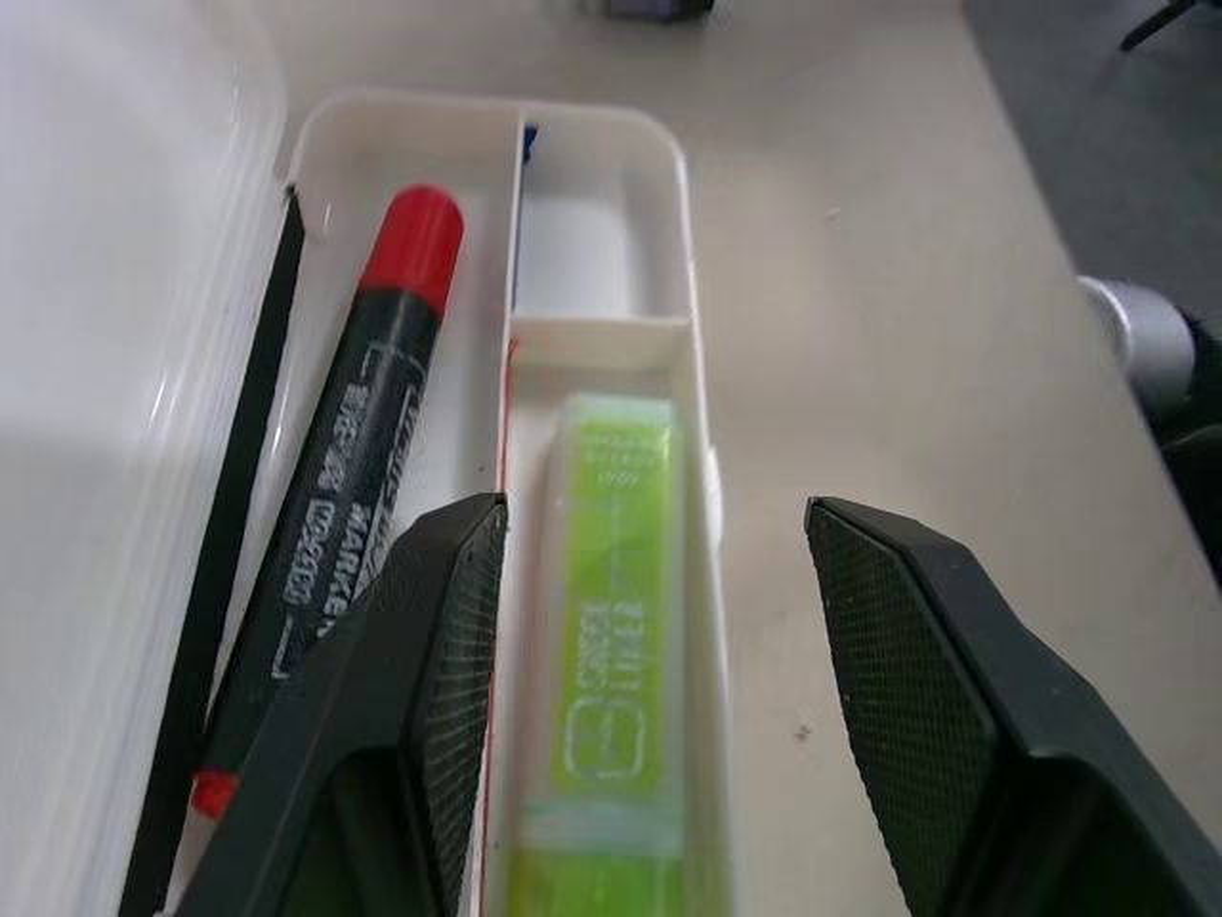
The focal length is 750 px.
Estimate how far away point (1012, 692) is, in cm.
6.0
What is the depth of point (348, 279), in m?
0.157
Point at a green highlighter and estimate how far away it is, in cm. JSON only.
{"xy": [615, 652], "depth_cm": 11.6}
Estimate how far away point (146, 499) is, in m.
0.119
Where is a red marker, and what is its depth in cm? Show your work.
Position in the image: (354, 497)
Edges: (289, 490), (388, 525)
Apparent span = √((388 - 289)² + (525 - 490)²) = 105 px
Physical span ≈ 1.7 cm
Depth = focal length × physical span / apparent span = 750 × 1.7 / 105 = 12.1 cm
